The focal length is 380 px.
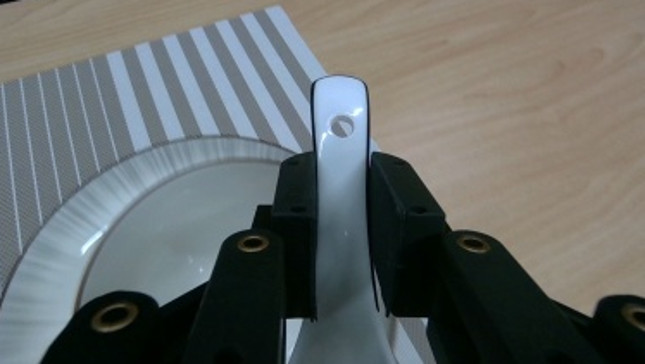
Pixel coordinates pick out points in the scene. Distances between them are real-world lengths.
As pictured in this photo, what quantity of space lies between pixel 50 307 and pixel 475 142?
0.895ft

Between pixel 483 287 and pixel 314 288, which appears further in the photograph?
pixel 314 288

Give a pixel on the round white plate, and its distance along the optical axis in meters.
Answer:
(140,251), 0.206 meters

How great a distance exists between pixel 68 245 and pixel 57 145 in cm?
9.0

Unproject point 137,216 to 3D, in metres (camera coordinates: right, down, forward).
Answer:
(-0.106, 0.020, 0.210)

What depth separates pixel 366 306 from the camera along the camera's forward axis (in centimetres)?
9.1

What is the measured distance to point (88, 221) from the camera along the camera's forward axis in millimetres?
202

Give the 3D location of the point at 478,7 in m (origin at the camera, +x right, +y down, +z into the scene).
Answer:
(0.141, -0.158, 0.339)

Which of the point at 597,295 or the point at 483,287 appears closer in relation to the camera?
the point at 483,287

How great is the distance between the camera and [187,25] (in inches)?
12.23

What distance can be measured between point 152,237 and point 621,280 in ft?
0.90

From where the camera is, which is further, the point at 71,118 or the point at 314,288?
the point at 71,118

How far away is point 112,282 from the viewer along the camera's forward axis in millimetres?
197

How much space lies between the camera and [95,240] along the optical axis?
20.1cm

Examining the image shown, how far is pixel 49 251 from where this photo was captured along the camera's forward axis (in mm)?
189

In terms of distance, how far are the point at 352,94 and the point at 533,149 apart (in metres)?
0.21

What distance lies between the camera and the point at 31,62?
28.2cm

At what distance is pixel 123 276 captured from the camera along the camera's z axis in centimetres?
20.0
